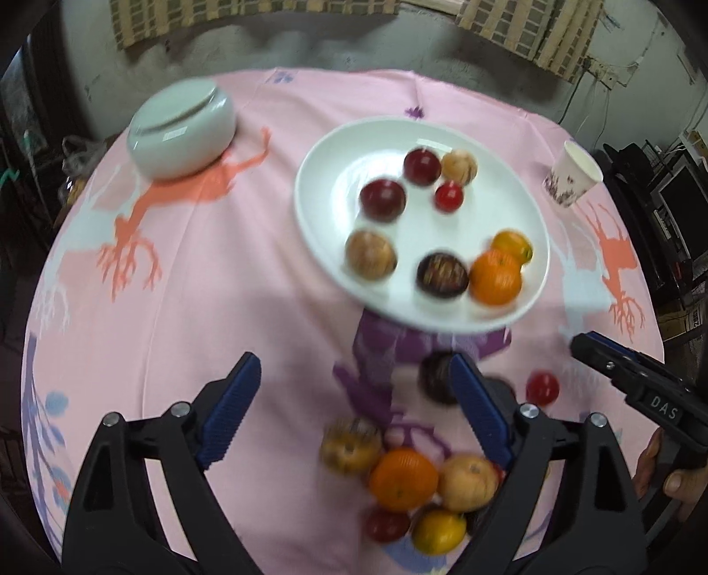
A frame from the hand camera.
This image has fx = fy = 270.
What's the straight distance from the white plate at (310, 221) over to the dark purple fruit at (443, 274)? Somewhere around 11.1 centimeters.
What's the straight distance from the orange at (403, 478) over to the small red fruit at (448, 196)? Somewhere around 23.9 centimeters.
What's the straight distance from the spot at pixel (278, 246) over to the spot at pixel (394, 196)? Somewhere around 10.6 centimeters.
